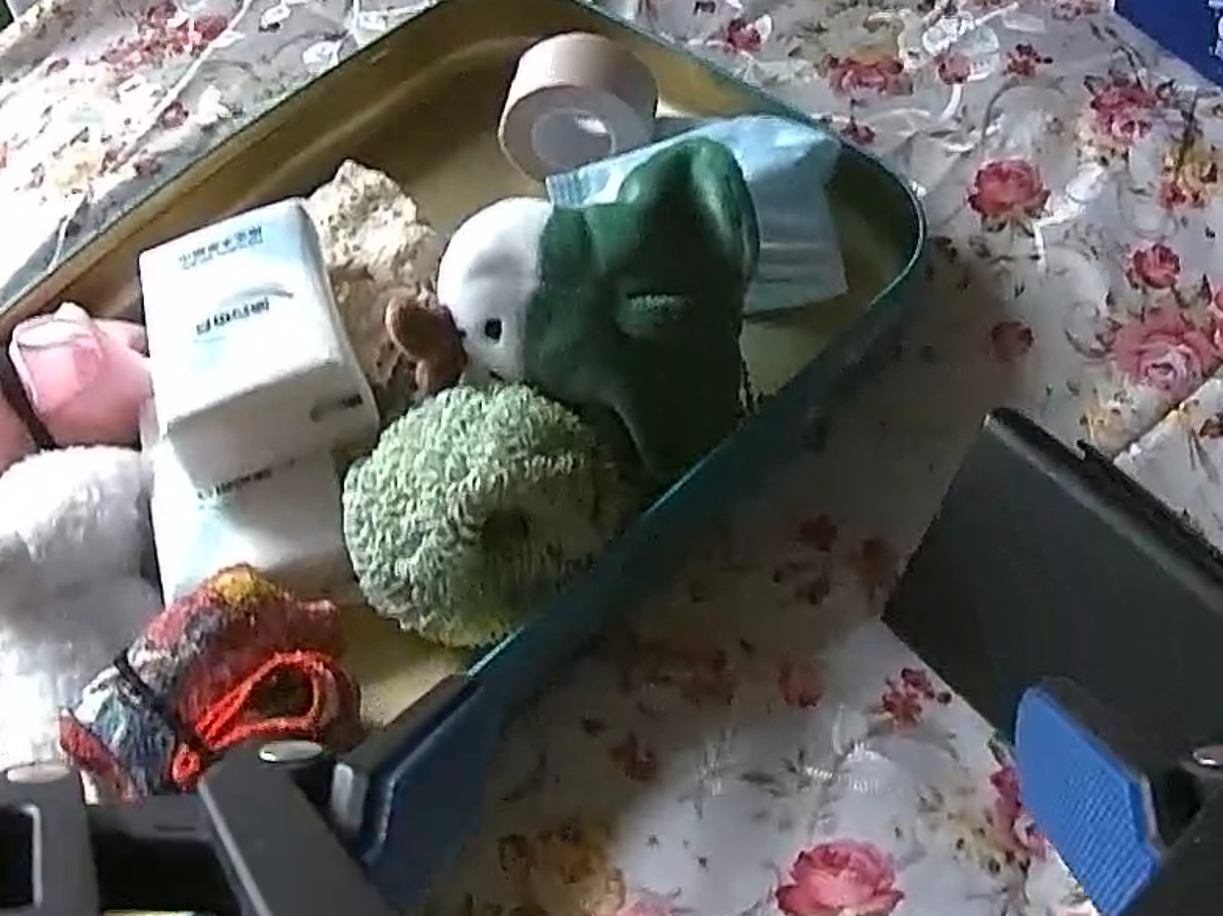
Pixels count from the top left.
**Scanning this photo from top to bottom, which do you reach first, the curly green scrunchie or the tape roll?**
the tape roll

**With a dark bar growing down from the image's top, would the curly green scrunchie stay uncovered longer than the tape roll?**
yes

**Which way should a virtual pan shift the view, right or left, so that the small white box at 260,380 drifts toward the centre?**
left

